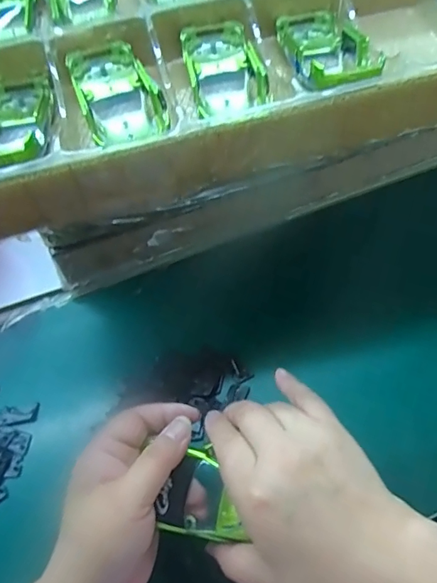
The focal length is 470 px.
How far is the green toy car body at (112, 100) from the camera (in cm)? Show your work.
Opposite edges: (103, 45), (135, 141)
True span ~ 7.9 cm
Span in the image = sqrt((135 - 103)**2 + (141 - 45)**2) = 101 px
Depth = focal length * true span / span in the image = 470 * 7.9 / 101 = 36.8 cm
